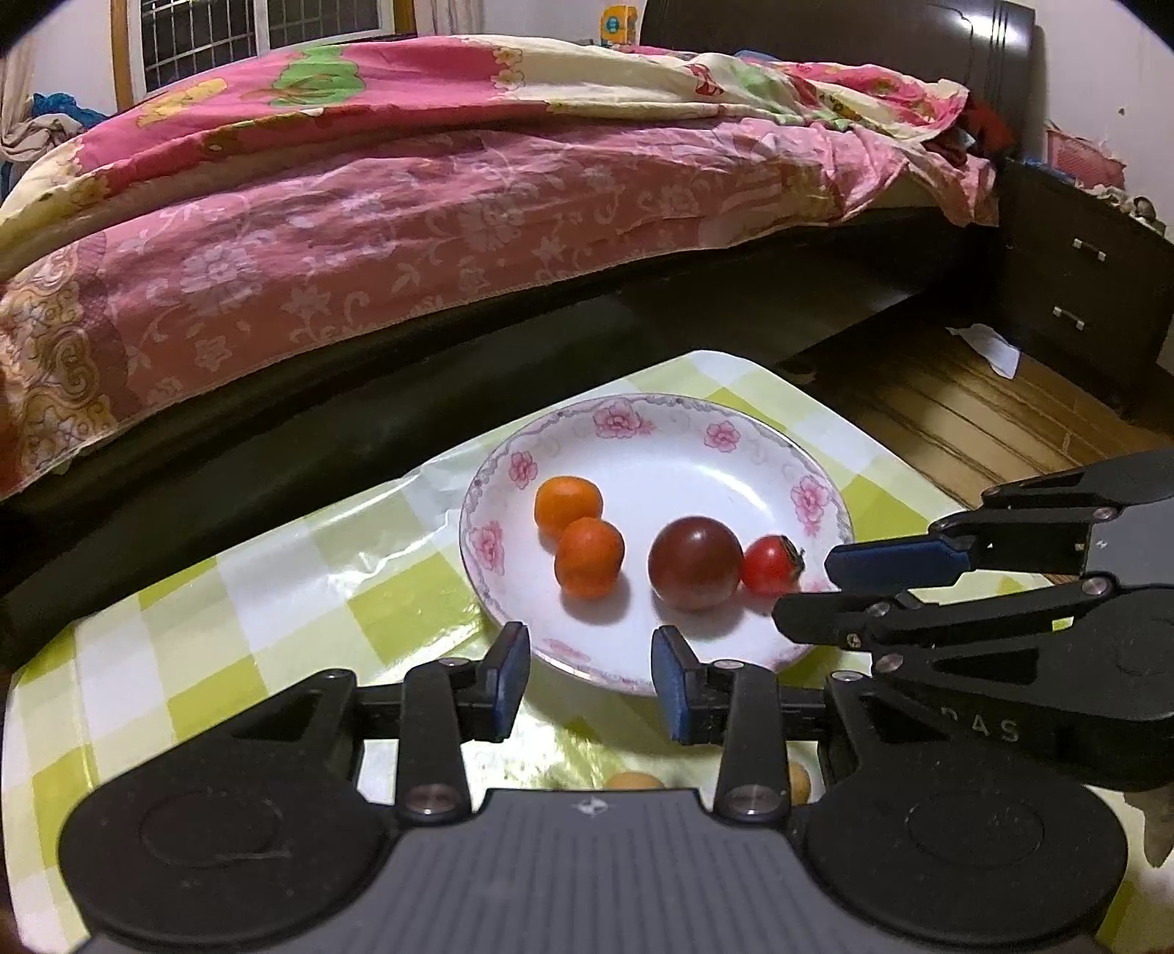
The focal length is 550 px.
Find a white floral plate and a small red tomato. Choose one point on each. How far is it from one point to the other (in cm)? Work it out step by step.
White floral plate: pixel (734, 470), depth ≈ 29.0 cm
Small red tomato: pixel (770, 563), depth ≈ 22.1 cm
Difference across the image ≈ 4.4 cm
Depth difference = 29.0 - 22.1 = 6.9 cm
Straight-line distance = sqrt(difference across the image^2 + depth difference^2) = sqrt(4.4^2 + 6.9^2) = 8.2 cm
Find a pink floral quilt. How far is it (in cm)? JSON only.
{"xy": [439, 199], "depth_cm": 26.7}
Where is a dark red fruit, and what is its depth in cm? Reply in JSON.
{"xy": [694, 563], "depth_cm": 21.7}
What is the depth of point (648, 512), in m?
0.275
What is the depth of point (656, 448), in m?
0.302
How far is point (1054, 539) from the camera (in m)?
0.119
